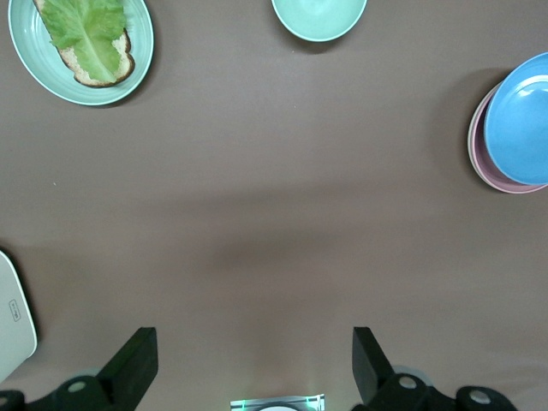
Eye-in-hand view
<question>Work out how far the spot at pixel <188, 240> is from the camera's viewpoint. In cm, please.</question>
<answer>58</answer>
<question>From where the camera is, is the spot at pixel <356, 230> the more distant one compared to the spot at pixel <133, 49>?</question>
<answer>Yes</answer>
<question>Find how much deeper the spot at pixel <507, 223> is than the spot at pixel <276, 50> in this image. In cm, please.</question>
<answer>9</answer>
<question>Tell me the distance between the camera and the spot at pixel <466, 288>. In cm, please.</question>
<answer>63</answer>
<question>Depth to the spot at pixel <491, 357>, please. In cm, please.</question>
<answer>67</answer>
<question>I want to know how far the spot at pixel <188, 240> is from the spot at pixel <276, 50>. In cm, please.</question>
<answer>34</answer>
